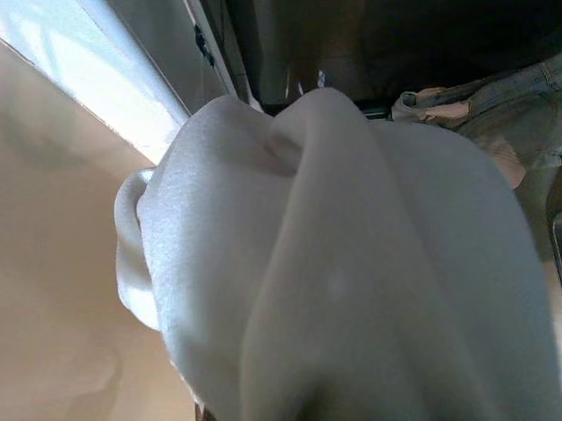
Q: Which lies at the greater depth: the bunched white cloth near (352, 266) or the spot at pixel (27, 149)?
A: the spot at pixel (27, 149)
